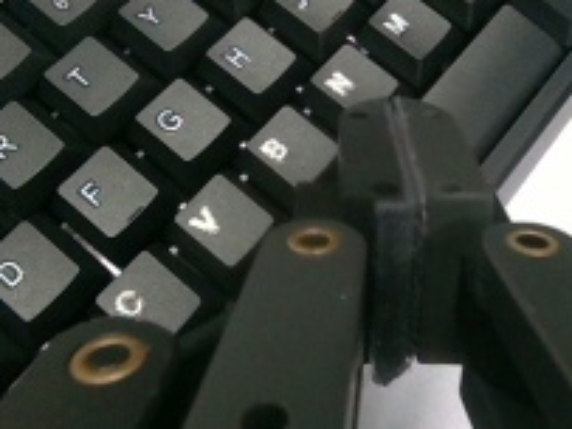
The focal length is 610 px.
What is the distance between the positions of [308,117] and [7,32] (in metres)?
0.061

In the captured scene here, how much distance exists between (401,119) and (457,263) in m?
0.030

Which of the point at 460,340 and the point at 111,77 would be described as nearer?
the point at 460,340

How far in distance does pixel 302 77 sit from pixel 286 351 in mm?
76

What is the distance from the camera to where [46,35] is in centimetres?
12.6

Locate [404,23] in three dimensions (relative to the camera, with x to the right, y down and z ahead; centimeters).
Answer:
(2.5, -4.0, 12.5)

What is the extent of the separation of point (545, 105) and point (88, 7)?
9.6cm

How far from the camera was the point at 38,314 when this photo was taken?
0.106 m

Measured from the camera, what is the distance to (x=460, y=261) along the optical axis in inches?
3.35

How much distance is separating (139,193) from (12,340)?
3.2 cm

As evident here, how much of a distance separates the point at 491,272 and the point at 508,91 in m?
0.061

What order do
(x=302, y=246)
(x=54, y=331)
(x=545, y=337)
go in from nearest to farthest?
1. (x=545, y=337)
2. (x=302, y=246)
3. (x=54, y=331)

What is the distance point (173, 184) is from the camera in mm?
117

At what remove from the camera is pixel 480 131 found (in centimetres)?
11.8

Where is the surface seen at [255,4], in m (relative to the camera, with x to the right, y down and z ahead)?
(-0.006, -0.045, 0.131)

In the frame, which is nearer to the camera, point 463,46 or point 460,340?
point 460,340

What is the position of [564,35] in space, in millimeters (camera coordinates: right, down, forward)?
(61, -39, 127)

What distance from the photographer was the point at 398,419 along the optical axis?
11.6 cm

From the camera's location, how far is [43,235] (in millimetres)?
110

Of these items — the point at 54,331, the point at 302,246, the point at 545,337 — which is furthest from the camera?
the point at 54,331

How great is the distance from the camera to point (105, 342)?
6.8 cm

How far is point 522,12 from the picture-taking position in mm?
132

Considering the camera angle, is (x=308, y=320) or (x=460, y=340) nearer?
(x=308, y=320)
